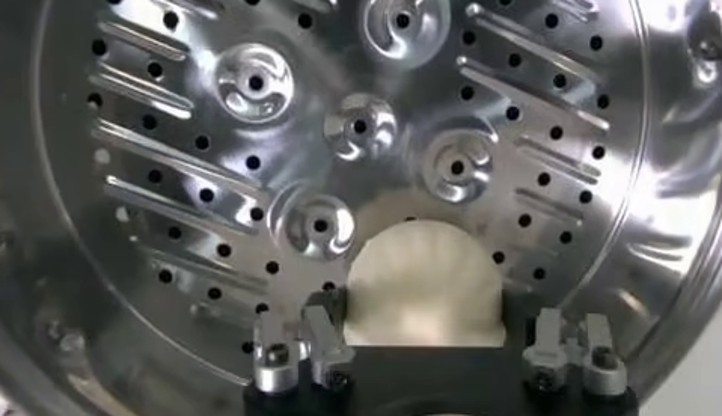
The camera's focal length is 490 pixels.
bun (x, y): (424, 288)
